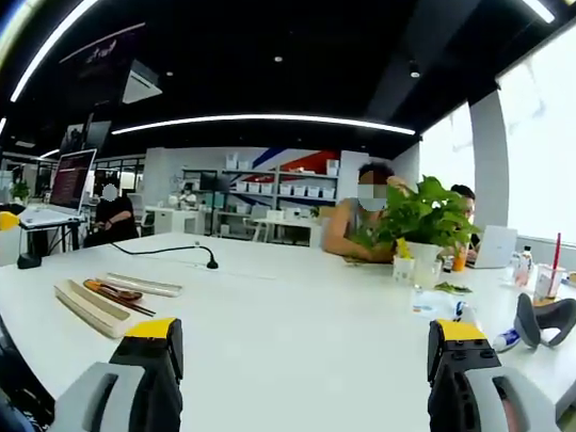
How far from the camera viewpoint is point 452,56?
4.688ft

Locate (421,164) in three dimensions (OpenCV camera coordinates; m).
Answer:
(2.466, -0.975, 3.576)

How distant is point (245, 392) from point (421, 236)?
679 millimetres

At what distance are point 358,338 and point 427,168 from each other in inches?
157.65

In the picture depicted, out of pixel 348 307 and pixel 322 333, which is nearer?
pixel 322 333

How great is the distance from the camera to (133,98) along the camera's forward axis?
255.5 cm

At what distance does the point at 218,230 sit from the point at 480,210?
4774 mm

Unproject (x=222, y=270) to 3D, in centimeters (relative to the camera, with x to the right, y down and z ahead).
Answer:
(-19.9, 16.2, 64.4)

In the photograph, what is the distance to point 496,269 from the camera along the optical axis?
74.0 centimetres

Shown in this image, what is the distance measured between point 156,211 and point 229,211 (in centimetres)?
207.3

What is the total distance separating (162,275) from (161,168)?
5.763 meters

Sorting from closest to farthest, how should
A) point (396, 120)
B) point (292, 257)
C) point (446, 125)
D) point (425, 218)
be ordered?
1. point (425, 218)
2. point (292, 257)
3. point (446, 125)
4. point (396, 120)

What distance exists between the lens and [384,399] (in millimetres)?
169

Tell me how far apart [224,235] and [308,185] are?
7.321 ft

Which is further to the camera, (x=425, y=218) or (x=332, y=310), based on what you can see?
(x=425, y=218)

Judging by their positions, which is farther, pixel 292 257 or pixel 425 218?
pixel 292 257

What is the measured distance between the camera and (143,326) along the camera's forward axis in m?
0.083

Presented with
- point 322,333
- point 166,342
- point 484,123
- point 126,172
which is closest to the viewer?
point 166,342

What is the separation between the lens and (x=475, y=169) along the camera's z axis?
197.6 cm

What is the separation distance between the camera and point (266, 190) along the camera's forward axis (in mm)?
5156

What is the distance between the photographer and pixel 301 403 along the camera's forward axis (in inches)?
6.85

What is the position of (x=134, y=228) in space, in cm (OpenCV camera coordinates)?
(-169.3, 12.9, 206.2)

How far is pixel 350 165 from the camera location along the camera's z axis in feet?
16.766
